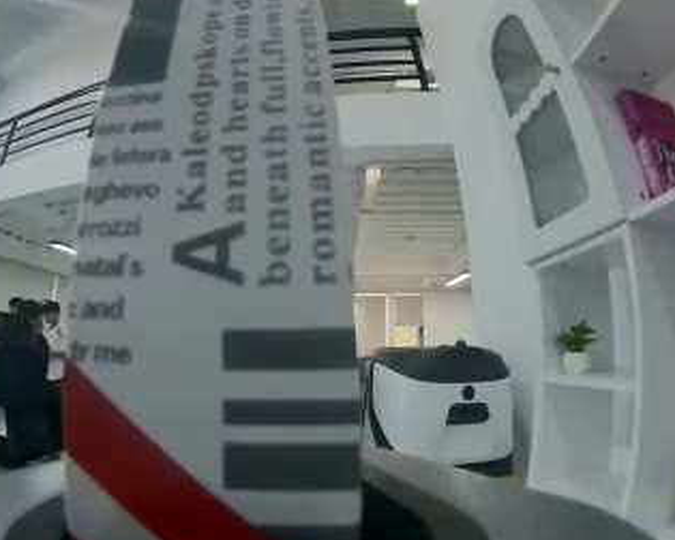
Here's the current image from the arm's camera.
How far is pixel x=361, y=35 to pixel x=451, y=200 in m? 1.78 m
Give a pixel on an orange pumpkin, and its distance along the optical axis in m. No orange pumpkin in view
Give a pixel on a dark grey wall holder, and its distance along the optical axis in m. No dark grey wall holder in this image
